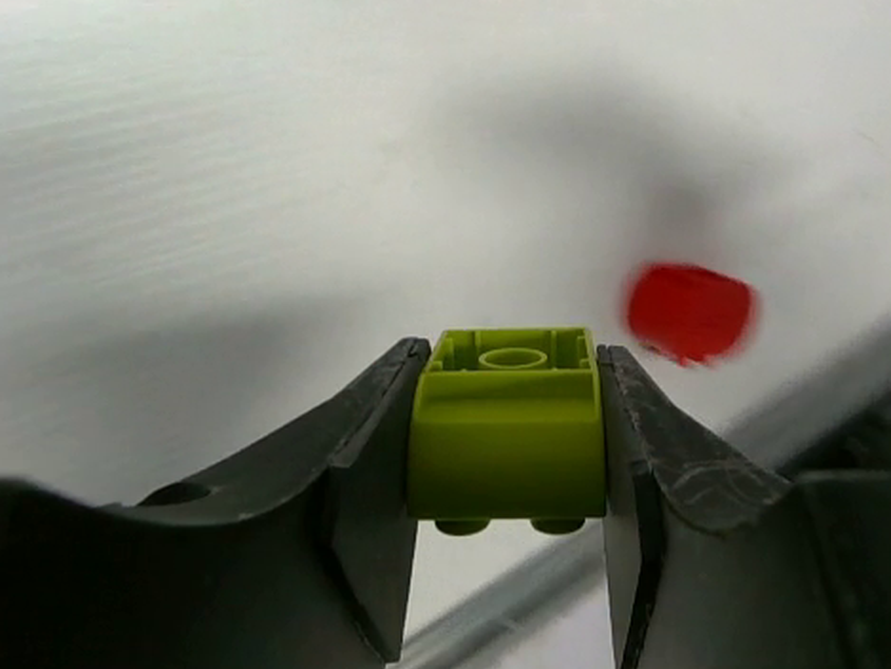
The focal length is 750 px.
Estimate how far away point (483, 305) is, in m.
0.296
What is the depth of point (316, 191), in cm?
24.0
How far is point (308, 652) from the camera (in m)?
0.071
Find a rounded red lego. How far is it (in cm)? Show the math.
Position in the image: (692, 312)
Opposite edges: (629, 293), (746, 334)
Span in pixels = sqrt((746 - 629)**2 + (334 - 293)**2) = 124 px
Physical span ~ 5.9 cm
Depth = focal length * physical span / span in pixels = 750 * 5.9 / 124 = 35.7 cm
